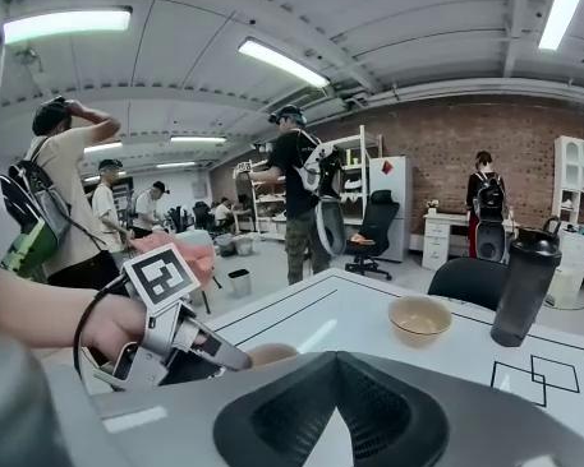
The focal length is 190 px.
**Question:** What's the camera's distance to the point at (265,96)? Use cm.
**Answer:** 319.1 cm

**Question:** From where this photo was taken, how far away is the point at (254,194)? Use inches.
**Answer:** 193.4 in

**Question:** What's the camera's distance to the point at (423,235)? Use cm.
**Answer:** 263.9 cm

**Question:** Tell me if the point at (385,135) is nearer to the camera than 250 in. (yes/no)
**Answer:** yes

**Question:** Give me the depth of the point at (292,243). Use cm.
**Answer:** 155.3 cm

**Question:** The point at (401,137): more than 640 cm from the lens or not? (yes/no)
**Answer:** no

